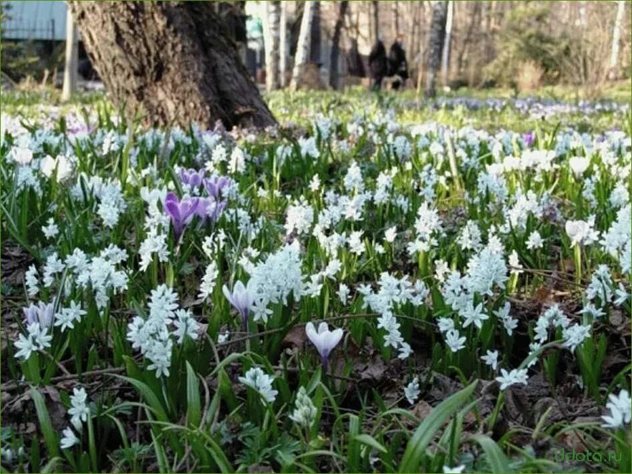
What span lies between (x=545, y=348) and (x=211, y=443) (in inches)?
24.0

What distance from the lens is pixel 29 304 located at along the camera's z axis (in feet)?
6.01

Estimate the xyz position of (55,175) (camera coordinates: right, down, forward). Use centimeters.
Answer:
(-99, -23, 293)

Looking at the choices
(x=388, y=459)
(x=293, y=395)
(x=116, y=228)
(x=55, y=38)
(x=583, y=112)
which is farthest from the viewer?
(x=55, y=38)

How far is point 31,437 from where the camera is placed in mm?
1447

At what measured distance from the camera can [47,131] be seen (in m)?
4.44

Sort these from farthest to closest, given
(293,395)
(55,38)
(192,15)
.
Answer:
1. (55,38)
2. (192,15)
3. (293,395)

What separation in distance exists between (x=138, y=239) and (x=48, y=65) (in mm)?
24106

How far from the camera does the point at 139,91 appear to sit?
16.4ft

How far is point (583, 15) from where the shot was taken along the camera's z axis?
72.1 feet

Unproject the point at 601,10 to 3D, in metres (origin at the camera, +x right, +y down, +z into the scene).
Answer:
(5.84, -4.64, 15.71)

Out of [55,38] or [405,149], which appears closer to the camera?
[405,149]

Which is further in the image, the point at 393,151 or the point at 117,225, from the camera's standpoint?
the point at 393,151

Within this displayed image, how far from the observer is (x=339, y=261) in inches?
88.9

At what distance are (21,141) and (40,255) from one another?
1.36 m

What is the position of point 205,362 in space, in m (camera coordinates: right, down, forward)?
(-0.23, 0.26, 1.59)

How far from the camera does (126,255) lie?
1.98 metres

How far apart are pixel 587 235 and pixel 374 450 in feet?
3.86

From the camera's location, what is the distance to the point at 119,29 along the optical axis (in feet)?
15.6

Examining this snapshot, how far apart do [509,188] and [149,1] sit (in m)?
2.63

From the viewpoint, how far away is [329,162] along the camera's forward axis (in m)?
4.18

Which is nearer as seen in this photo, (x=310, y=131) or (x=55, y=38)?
(x=310, y=131)

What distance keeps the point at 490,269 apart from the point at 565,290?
0.62 meters
